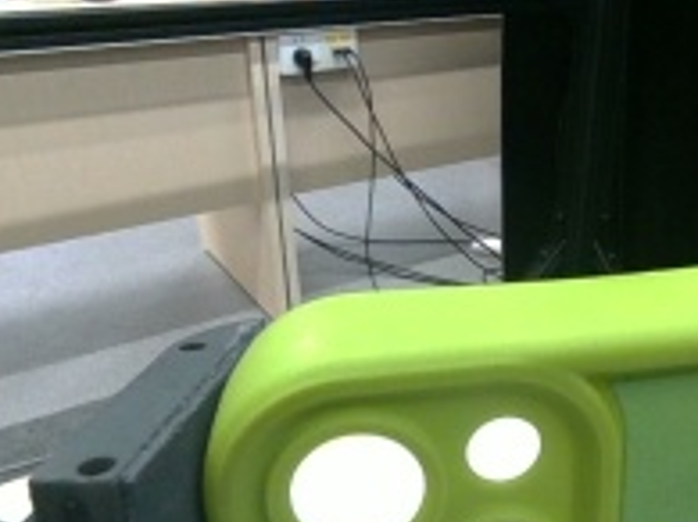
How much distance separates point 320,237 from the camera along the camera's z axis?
228.5cm

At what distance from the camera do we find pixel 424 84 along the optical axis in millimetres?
1803

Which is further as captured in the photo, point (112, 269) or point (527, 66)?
point (112, 269)

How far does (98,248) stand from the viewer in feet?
8.026

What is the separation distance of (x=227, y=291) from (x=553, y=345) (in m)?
2.082

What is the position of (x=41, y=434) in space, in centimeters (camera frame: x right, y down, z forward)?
(-58.9, 34.4, 163.3)

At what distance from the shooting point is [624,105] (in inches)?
55.41

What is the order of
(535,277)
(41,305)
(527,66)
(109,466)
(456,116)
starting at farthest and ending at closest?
(41,305)
(456,116)
(535,277)
(527,66)
(109,466)

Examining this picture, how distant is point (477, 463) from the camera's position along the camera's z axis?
79 millimetres

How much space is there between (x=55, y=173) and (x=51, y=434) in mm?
507

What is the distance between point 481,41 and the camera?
1814 mm

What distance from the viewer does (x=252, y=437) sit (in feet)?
0.256

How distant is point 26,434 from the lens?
1630 mm

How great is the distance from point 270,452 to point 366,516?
0.012m

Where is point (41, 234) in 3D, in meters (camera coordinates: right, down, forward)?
(-0.586, -0.048, 1.657)

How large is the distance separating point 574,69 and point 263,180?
0.715 m

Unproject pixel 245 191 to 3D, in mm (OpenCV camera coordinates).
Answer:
(-214, -149, 1773)

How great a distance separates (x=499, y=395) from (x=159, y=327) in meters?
1.969

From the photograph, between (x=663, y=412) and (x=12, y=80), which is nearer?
(x=663, y=412)

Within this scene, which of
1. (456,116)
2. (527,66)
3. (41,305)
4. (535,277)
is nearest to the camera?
(527,66)

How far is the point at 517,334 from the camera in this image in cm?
7.7

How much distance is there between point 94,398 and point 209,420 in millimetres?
1742

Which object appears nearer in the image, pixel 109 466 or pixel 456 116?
pixel 109 466
